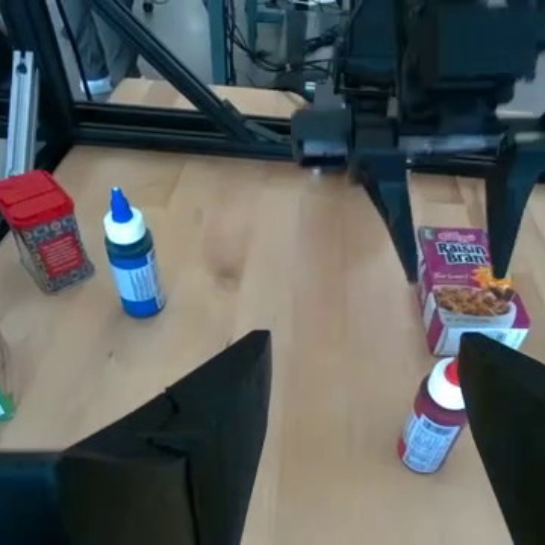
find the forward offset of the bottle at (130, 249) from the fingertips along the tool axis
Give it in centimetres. 24.8
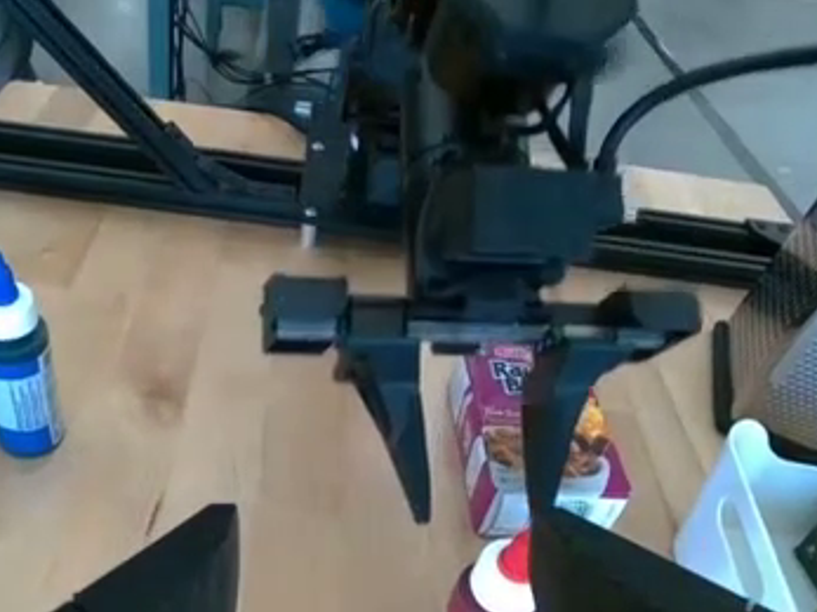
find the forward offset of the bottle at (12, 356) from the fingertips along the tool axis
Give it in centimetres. 25.0
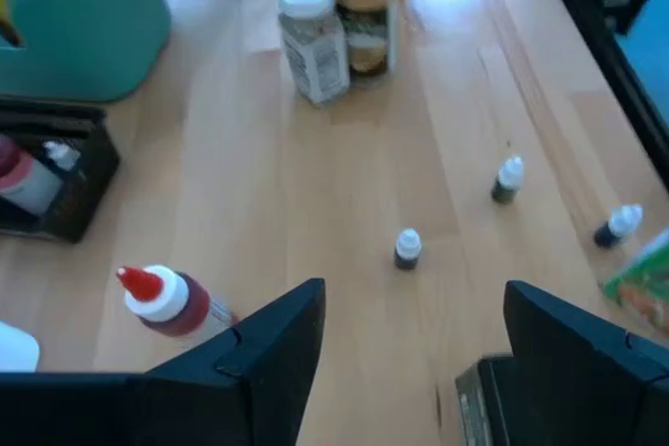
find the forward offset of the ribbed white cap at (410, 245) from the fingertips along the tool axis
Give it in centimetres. 16.4
